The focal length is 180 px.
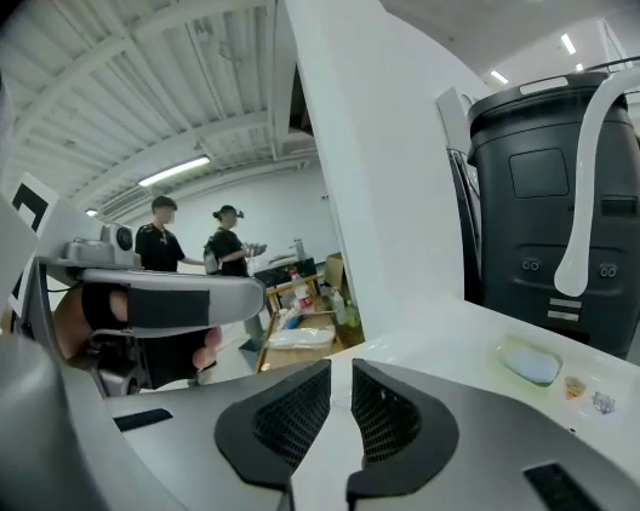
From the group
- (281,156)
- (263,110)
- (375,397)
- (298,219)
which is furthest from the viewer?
(298,219)

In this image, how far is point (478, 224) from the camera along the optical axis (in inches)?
29.03

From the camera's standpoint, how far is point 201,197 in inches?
136.85

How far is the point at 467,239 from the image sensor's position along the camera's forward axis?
0.740 meters

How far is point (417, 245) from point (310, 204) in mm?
3664

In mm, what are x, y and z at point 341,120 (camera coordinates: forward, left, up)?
(333, -39, 279)

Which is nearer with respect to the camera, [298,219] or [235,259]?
[235,259]

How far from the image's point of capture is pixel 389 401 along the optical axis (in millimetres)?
62

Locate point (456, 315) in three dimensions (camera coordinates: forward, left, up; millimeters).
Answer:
(326, -299, -128)

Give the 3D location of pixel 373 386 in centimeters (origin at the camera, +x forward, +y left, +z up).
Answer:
(7.3, -2.5, -6.3)

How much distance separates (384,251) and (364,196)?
4.35 inches

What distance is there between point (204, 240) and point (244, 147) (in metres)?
1.976

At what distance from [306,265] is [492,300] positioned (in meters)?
1.243

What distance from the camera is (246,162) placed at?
11.274 ft

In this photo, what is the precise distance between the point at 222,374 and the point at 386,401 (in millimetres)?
2085

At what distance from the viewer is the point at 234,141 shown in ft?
8.630

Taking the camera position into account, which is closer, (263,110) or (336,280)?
(336,280)

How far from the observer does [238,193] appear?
140.71 inches

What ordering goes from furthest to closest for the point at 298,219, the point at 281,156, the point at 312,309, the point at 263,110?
the point at 298,219 > the point at 281,156 > the point at 263,110 > the point at 312,309

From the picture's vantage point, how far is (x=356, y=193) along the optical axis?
35.8cm

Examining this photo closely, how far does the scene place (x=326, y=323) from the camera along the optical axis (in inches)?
28.57

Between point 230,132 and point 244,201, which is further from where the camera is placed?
point 244,201

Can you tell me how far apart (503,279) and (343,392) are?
0.579 meters
